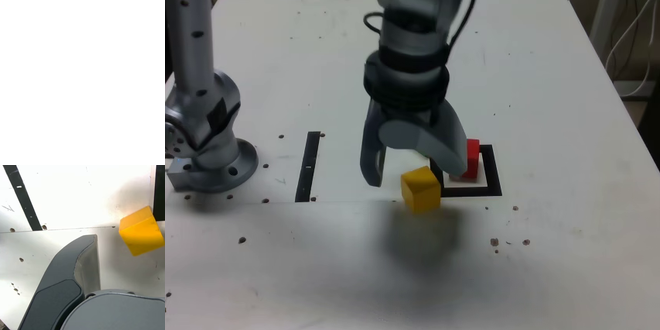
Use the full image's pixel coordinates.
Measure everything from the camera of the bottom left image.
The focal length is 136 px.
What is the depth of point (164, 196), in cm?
16.3
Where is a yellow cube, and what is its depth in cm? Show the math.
Location: (142, 231)
Edges: (123, 240), (157, 225)
Size in pixels = sqrt((157 - 123)**2 + (240 - 225)**2) = 37 px
Physical size ~ 3.9 cm
Depth = focal length * physical size / size in pixels = 136 * 3.9 / 37 = 14.3 cm
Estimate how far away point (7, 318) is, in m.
0.456
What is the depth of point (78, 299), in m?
0.065
